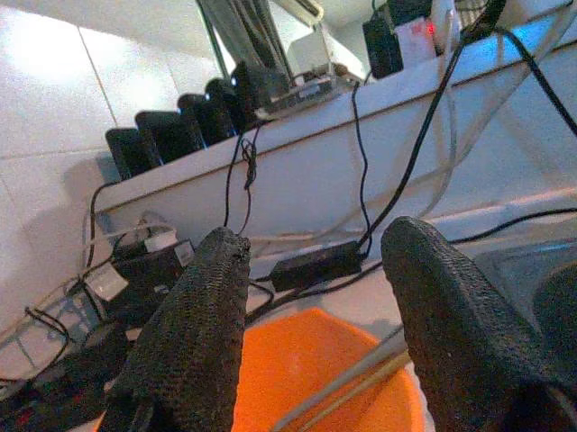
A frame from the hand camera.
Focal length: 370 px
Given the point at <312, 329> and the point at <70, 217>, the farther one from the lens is the point at <70, 217>.
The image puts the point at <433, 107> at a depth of 38.9cm.
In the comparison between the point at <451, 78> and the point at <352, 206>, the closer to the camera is the point at <451, 78>.
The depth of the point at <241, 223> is 58.9cm.
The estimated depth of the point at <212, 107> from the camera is 61.8cm.
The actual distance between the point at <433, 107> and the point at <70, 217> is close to 63.4cm.
